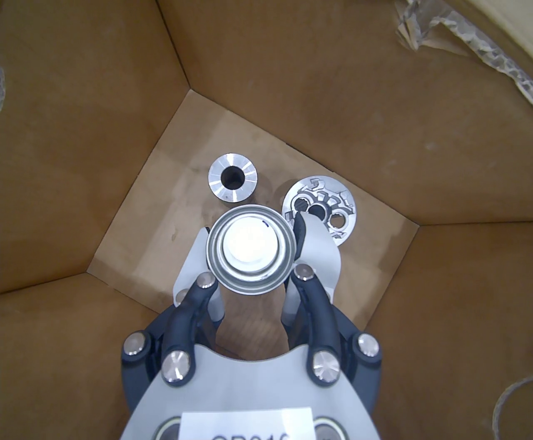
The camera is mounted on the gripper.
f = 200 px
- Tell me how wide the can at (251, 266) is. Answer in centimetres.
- About 3.8 centimetres
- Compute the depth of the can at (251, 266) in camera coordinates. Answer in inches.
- About 3.6 inches
